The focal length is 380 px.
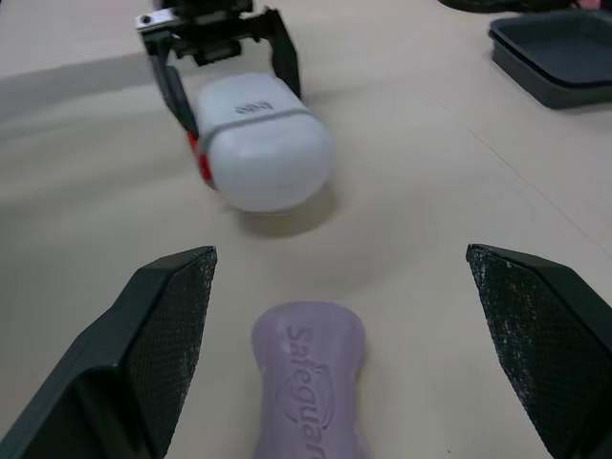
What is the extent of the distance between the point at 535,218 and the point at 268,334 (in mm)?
171

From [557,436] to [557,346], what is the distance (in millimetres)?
16

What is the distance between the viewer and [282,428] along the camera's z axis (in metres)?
0.128

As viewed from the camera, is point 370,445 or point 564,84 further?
point 564,84

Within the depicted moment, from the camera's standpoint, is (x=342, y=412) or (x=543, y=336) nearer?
(x=543, y=336)

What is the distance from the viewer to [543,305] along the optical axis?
0.070 m

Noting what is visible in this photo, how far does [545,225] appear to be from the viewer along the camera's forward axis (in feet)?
0.698

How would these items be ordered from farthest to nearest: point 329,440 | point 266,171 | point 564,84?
point 564,84
point 266,171
point 329,440

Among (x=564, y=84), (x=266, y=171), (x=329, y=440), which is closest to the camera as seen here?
(x=329, y=440)

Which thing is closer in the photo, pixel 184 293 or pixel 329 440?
pixel 184 293

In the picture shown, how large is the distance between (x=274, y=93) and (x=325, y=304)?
0.419 ft

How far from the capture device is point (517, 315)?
7.9 centimetres

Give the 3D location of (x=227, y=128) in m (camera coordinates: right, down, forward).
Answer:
(-0.042, -0.053, 0.193)

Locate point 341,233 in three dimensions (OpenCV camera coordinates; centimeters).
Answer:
(1.9, 0.2, 21.6)

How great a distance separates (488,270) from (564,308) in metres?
0.027

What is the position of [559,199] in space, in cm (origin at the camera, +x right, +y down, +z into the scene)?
(15.5, -1.9, 22.7)

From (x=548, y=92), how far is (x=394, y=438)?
283 millimetres

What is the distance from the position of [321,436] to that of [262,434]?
22 millimetres

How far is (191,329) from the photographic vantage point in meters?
0.083

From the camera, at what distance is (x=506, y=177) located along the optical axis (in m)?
0.244

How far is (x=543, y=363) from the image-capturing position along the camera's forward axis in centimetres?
7.0

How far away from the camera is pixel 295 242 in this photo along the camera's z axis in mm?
214

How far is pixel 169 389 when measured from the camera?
0.228 feet
